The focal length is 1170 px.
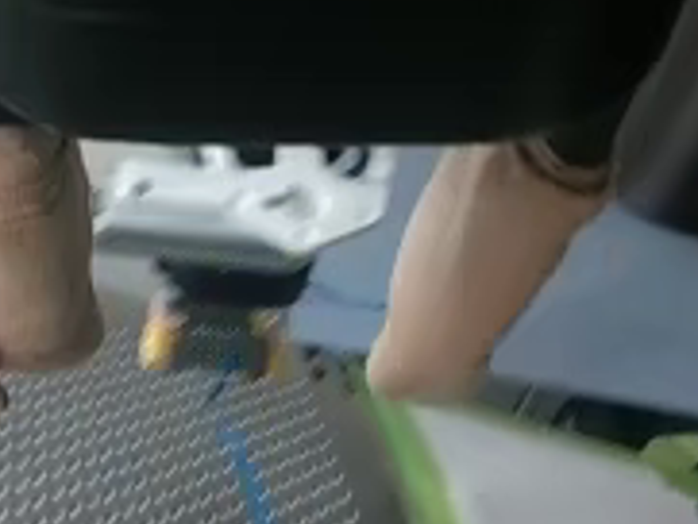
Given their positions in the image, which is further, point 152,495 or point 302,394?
point 302,394

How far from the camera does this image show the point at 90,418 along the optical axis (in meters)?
0.69

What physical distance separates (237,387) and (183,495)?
6.24 inches

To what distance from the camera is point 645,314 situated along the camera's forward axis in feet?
3.81

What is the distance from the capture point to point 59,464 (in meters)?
0.64

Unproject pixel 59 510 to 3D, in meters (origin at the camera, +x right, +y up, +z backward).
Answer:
(-0.151, -0.131, -0.601)

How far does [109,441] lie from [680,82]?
36.46 inches

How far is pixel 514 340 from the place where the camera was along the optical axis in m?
1.02

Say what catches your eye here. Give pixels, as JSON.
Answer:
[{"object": "blue cable", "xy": [260, 522]}]

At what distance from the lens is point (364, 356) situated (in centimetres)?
93.8

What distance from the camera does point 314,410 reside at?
83.3cm

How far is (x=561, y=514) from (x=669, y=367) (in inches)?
10.59

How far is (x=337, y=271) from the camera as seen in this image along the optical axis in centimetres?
102.2

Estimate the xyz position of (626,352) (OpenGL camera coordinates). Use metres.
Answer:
(0.240, -0.079, -1.076)

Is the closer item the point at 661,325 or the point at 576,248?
the point at 661,325

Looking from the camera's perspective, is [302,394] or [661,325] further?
[661,325]

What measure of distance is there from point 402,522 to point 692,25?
2.780ft

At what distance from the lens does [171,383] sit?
2.553ft
